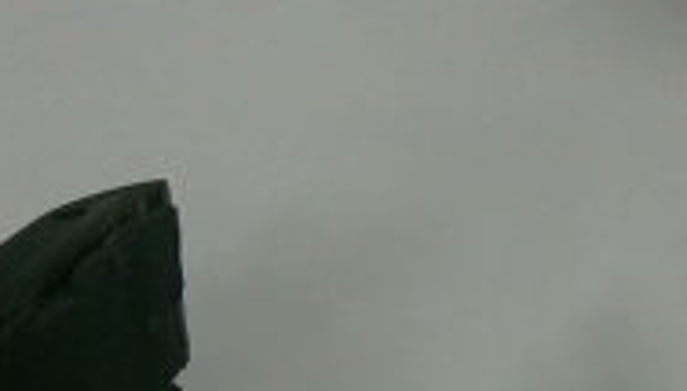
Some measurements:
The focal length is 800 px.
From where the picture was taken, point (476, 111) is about 219 millimeters away.
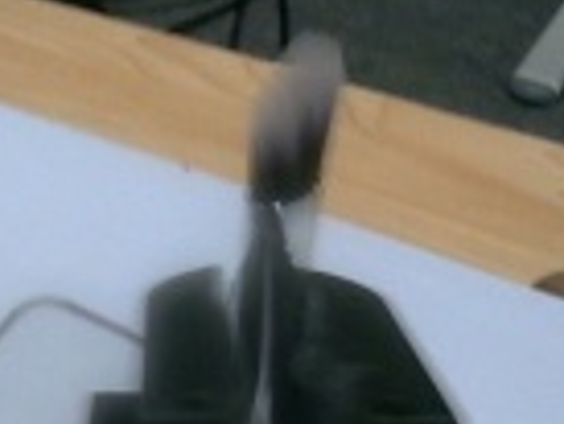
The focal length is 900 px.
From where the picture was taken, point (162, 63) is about 426 millimeters away.
